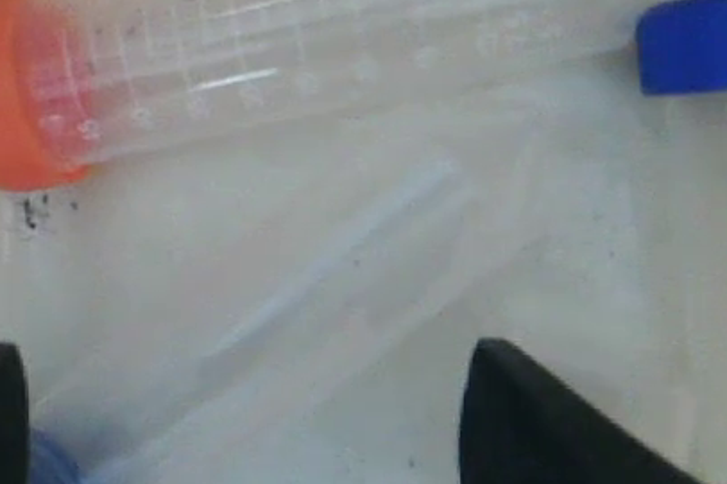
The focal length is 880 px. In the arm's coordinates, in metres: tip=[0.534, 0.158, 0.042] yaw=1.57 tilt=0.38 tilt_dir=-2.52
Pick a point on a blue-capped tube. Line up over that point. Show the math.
Blue-capped tube: pixel (271, 318)
Where the gripper would land: (294, 336)
Offset right in the picture: about -0.004 m
Offset up in the picture: about 0.003 m
Picture right, in the arm's axes = (cos(yaw), sin(yaw)) = (cos(1.57), sin(1.57)) = (0.001, 1.000)
Picture up, in the arm's axes = (-sin(yaw), cos(yaw)) = (-1.000, 0.001)
Move = offset right * picture right + offset up * picture up = -0.004 * (0.001, 1.000) + 0.003 * (-1.000, 0.001) = (-0.003, -0.004) m
Goal = tip + move = (0.534, 0.158) + (-0.003, -0.004) = (0.531, 0.154) m
Distance to move = sqrt((-0.003)^2 + (-0.004)^2) = 0.005 m
Lined up already (within 0.02 m)? 0.005 < 0.02, so yes
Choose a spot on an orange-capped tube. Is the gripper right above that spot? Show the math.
Orange-capped tube: pixel (289, 47)
Where the gripper would land: (294, 336)
Offset right in the picture: about -0.001 m
Offset up in the picture: about 0.051 m
Picture right, in the arm's axes = (cos(yaw), sin(yaw)) = (cos(1.57), sin(1.57)) = (0.001, 1.000)
Picture up, in the arm's axes = (-sin(yaw), cos(yaw)) = (-1.000, 0.001)
Move = offset right * picture right + offset up * picture up = -0.001 * (0.001, 1.000) + 0.051 * (-1.000, 0.001) = (-0.051, -0.001) m
Goal = tip + move = (0.534, 0.158) + (-0.051, -0.001) = (0.483, 0.157) m
Distance to move = sqrt((-0.051)^2 + (-0.001)^2) = 0.051 m
Lined up (within 0.02 m)? 0.051 >= 0.02, so no
